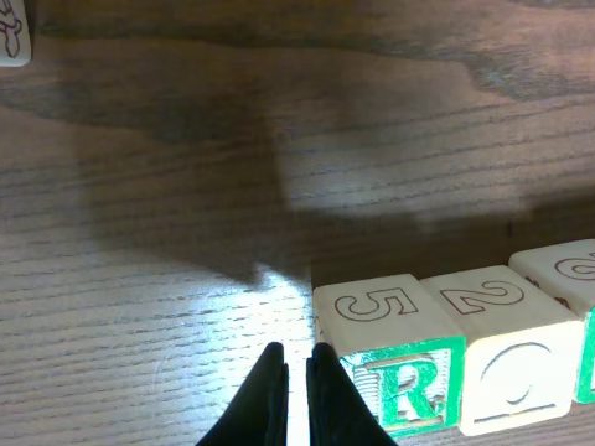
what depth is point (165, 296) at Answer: 0.108m.
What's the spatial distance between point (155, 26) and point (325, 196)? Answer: 0.056m.
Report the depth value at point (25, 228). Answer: 0.097m.
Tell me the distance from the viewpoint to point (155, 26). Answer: 0.087m.
